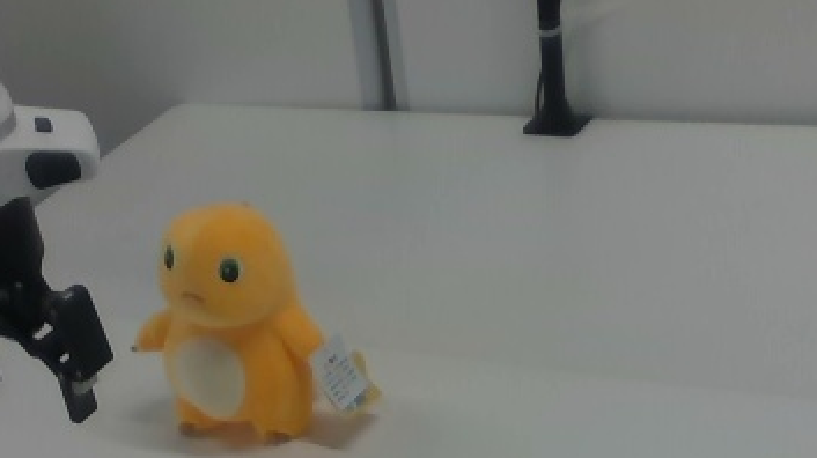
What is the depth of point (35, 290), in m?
0.923
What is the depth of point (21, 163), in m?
0.861
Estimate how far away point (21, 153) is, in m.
0.858
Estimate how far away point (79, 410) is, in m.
0.964
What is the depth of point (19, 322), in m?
0.930
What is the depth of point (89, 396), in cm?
96.1
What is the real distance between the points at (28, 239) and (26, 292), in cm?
3.5
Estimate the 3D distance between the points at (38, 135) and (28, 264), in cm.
8.8
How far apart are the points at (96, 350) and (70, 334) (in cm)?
3.2
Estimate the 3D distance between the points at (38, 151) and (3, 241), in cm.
6.5
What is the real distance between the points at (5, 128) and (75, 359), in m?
0.155
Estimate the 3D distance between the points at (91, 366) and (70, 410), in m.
0.048
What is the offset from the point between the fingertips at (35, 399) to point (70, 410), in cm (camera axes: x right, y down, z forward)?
3.2, 0.8, -3.6
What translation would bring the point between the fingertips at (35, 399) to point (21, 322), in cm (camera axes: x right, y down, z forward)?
0.6, -5.0, -6.7
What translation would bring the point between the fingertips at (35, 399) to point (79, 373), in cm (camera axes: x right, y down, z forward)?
4.6, -1.6, -7.2
